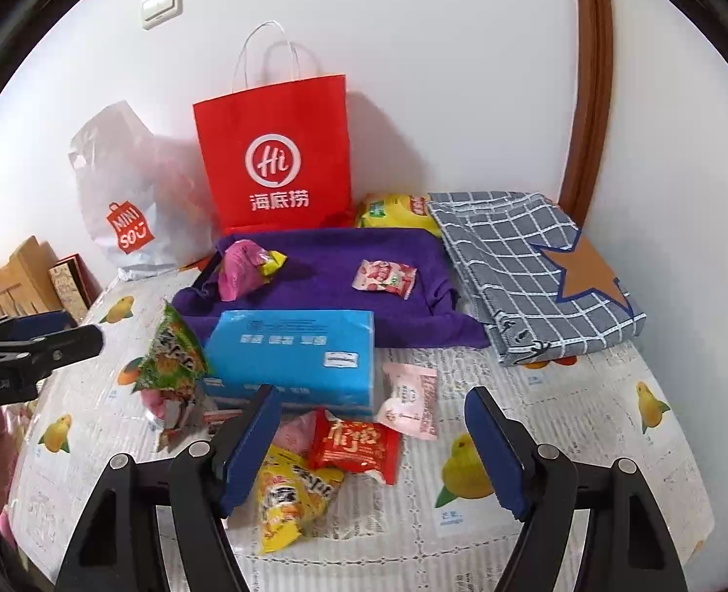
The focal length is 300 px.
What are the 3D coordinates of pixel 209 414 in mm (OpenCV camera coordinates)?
(-150, 112, 245)

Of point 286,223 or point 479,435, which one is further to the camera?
point 286,223

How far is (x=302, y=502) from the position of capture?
0.15 m

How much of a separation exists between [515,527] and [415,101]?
591mm

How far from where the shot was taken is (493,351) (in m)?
0.31

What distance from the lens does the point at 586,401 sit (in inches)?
9.45

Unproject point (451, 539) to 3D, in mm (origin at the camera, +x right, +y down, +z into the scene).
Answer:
(64, 178, 160)

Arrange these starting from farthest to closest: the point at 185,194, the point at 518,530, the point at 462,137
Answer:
1. the point at 462,137
2. the point at 185,194
3. the point at 518,530

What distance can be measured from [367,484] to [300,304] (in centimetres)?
23.3

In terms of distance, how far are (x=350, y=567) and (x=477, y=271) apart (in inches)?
12.87

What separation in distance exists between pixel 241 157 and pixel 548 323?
1.541 feet

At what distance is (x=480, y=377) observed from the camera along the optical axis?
0.922ft

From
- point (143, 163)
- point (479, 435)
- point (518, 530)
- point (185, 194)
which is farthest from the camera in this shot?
point (185, 194)

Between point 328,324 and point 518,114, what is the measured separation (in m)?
0.53

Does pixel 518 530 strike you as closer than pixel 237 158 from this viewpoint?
Yes

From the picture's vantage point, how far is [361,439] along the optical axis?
21.8 centimetres

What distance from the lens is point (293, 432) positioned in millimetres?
222

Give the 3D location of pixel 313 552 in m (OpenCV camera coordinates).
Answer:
(-0.039, 0.186, 0.157)

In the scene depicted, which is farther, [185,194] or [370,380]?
[185,194]

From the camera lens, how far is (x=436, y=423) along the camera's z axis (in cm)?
24.5

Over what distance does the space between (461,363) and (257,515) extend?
244 mm

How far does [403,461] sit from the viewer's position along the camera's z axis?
8.66 inches

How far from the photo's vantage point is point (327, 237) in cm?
46.6
